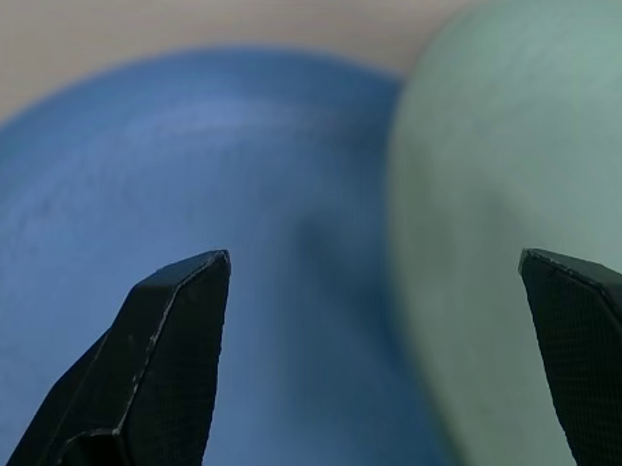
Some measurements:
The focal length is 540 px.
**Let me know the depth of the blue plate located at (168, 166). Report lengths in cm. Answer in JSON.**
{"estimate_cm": 16.4}

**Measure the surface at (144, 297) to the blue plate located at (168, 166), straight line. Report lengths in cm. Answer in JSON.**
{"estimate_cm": 9.4}

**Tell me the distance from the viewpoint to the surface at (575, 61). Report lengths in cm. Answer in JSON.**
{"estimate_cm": 18.2}

